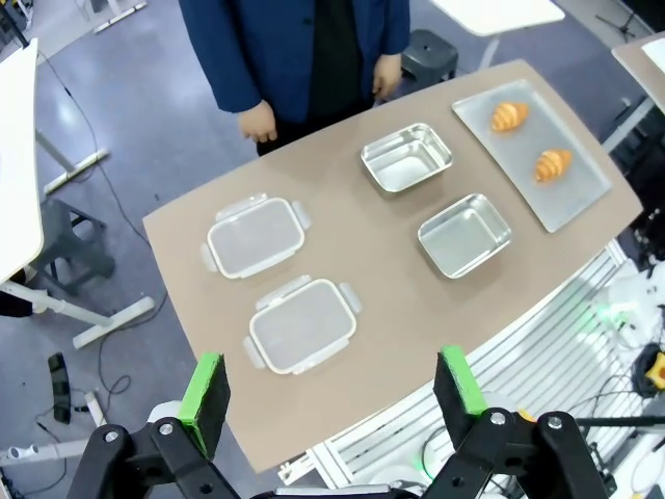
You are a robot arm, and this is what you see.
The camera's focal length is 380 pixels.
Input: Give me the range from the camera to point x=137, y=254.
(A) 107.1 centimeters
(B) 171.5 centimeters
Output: (B)
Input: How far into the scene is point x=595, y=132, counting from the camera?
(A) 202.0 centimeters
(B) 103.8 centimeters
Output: (A)
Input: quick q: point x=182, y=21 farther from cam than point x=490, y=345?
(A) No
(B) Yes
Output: (B)
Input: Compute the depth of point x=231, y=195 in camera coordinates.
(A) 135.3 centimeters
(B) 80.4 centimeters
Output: (B)
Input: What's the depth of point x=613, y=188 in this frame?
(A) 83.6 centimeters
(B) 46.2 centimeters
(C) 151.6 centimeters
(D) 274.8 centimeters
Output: (A)
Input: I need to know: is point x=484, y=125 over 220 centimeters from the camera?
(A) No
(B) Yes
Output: (A)
